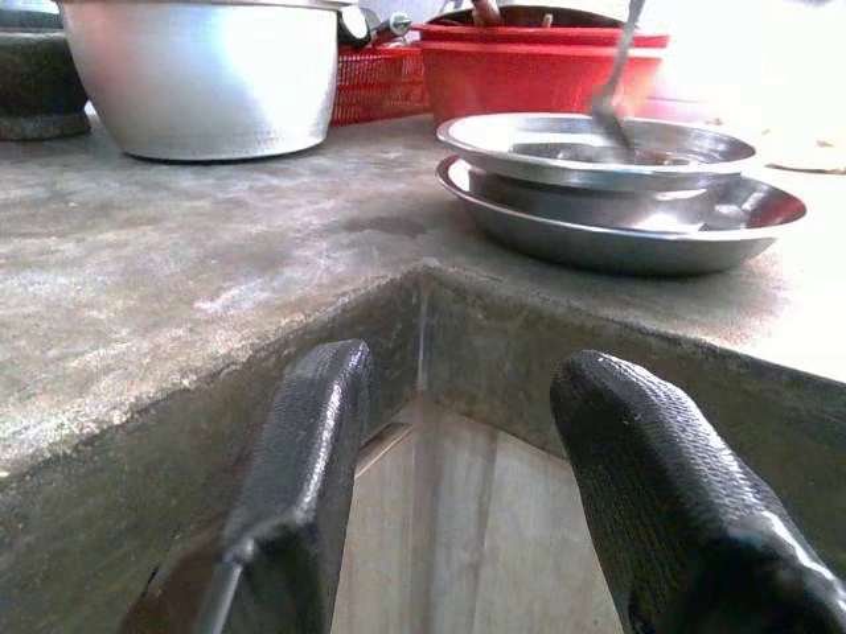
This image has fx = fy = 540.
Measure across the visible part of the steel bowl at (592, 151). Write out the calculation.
Actual size ≈ 12.8 cm
Edges: (445, 141), (748, 163)
Size in pixels = √((748 - 445)² + (163 - 141)²) = 304 px
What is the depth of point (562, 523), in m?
0.285
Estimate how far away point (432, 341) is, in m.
0.258
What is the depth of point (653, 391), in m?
0.077
